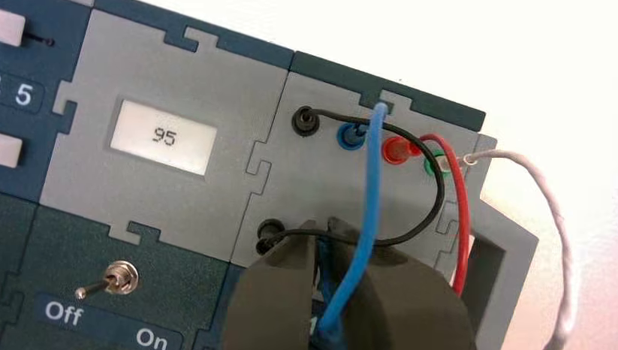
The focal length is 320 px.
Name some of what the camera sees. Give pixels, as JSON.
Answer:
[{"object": "red wire", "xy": [461, 212]}, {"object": "black wire", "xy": [432, 213]}, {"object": "blue wire", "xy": [372, 182]}, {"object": "white looped wire", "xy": [559, 218]}]

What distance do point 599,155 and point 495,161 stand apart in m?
0.06

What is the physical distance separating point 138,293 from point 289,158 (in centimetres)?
10.1

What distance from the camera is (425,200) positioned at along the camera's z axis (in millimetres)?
158

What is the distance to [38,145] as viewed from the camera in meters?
0.15

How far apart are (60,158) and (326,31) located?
0.14 m

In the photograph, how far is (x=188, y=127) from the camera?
0.15 meters

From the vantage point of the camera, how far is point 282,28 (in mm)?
159

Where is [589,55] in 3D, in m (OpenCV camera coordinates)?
(0.143, -0.061, 0.166)

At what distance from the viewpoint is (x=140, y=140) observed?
0.501 feet

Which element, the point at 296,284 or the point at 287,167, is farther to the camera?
the point at 287,167

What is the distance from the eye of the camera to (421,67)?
0.16 meters

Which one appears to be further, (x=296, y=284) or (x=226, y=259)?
(x=226, y=259)

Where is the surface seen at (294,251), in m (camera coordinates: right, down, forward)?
(-0.004, 0.024, 0.099)

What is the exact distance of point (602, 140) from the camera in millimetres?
168

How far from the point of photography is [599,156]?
0.17m

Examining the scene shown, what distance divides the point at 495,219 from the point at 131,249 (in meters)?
0.18
